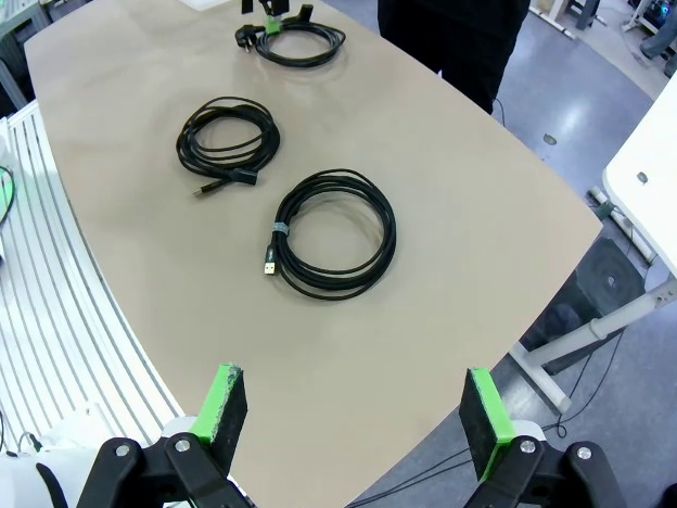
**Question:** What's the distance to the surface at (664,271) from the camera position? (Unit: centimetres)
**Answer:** The depth is 151.7 cm.

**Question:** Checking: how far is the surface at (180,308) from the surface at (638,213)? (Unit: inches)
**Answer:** 28.5 in

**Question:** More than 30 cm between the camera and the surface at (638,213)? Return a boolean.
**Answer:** true

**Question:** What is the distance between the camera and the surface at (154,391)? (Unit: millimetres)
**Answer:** The camera is 502 mm from the surface at (154,391).

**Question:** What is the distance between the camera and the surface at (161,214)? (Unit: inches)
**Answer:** Close to 18.4 in.

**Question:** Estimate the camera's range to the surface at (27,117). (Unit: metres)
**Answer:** I'd say 0.746 m.

